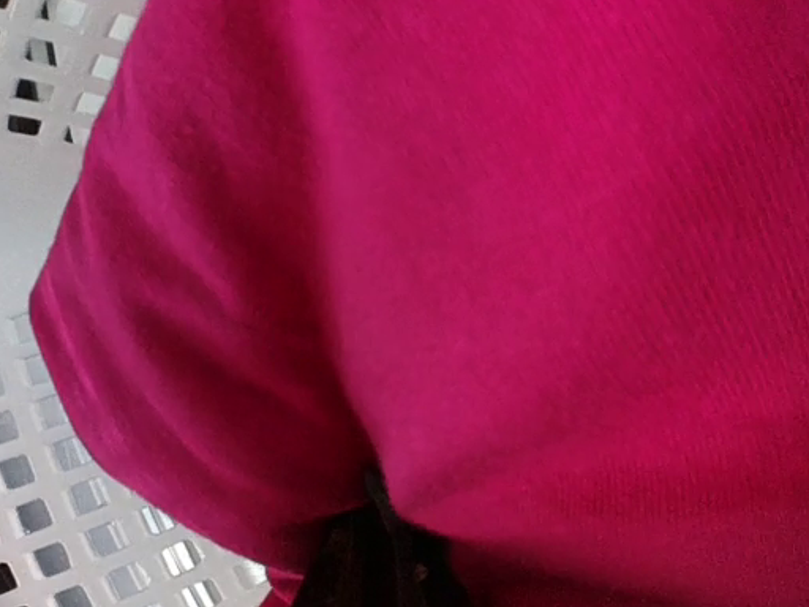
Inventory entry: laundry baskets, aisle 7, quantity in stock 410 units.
Operator: How distant is the magenta garment @ column 547, row 163 from the gripper fingertips, in cm?
Robot: roughly 7.9 cm
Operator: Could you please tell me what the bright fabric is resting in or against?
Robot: It is in or against a white plastic basket with rows of holes.
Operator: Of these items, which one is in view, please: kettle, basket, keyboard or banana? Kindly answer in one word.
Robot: Basket
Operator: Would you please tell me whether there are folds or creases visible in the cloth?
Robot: Yes, the cloth has visible folds and creases.
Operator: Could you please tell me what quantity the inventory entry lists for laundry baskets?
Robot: The inventory entry lists 410 units.
